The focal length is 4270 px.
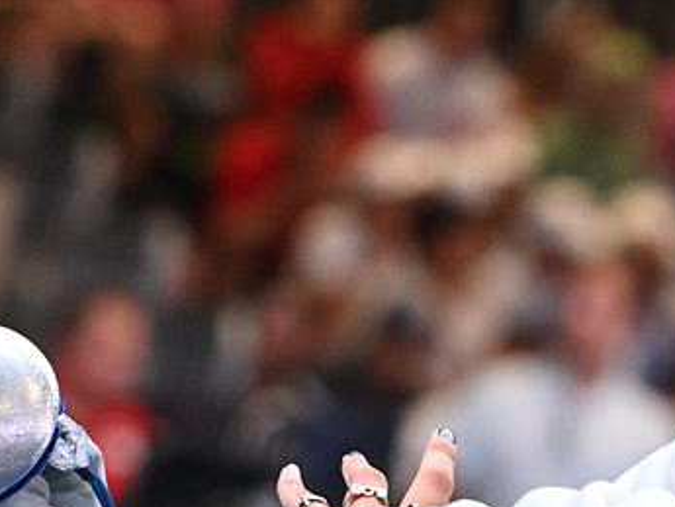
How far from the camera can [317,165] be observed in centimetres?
1329

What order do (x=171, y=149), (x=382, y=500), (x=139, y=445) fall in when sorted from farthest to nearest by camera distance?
(x=171, y=149) > (x=139, y=445) > (x=382, y=500)

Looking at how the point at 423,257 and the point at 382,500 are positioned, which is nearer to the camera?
the point at 382,500

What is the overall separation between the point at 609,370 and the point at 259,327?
1.32 meters

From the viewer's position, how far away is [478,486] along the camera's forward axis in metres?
11.3

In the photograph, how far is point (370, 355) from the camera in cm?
1180

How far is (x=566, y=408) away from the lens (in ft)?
37.2

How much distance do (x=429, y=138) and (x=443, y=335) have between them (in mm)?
1615

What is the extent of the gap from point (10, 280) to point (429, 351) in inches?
54.4

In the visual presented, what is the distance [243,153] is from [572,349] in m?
2.18

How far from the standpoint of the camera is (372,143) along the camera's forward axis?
13589mm

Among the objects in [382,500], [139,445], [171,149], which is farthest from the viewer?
[171,149]

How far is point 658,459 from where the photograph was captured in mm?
4106

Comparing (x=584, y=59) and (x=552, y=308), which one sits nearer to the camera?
(x=552, y=308)

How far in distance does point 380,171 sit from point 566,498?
33.9 feet

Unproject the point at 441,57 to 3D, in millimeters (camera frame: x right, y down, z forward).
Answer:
(346, -652, 14234)

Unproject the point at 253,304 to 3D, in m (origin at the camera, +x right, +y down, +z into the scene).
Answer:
(-0.25, 0.15, 12.74)

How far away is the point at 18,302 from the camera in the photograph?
1259cm

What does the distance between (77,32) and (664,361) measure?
6.68 feet

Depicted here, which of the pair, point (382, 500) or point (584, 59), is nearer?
point (382, 500)

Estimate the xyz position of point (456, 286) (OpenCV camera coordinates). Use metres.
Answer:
(0.35, 0.10, 12.69)

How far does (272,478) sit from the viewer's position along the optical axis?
11.1 meters

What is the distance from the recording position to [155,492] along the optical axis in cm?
1103
